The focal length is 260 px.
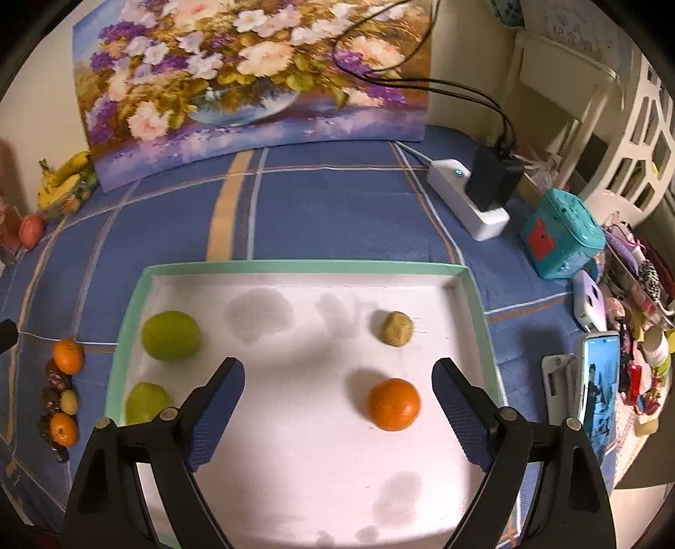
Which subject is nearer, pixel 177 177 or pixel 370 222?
pixel 370 222

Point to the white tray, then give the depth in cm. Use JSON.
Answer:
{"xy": [303, 266], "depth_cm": 19.9}

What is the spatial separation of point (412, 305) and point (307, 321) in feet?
0.284

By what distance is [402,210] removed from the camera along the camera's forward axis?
26.6 cm

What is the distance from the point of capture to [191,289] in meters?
0.210

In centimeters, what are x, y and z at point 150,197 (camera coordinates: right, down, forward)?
(-26.6, -13.2, 28.4)

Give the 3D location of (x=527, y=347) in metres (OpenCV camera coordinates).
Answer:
(0.177, 0.053, 0.189)

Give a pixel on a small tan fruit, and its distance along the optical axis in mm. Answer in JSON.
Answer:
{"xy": [397, 328], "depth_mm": 177}

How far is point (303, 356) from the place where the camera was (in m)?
0.185

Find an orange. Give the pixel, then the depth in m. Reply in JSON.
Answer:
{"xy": [394, 403], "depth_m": 0.141}

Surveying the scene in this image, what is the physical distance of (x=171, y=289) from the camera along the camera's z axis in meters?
0.209

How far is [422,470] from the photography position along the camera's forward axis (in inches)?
5.59

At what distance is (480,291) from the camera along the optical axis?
21.6 cm

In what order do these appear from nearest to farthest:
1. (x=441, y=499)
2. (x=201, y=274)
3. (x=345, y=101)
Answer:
(x=441, y=499) < (x=201, y=274) < (x=345, y=101)

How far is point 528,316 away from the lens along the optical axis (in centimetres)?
20.4

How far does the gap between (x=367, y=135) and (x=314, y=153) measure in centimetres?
9.1

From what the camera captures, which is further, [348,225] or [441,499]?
[348,225]

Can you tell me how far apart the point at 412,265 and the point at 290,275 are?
0.097m

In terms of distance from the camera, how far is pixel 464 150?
1.184 feet

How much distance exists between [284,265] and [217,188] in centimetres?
17.2
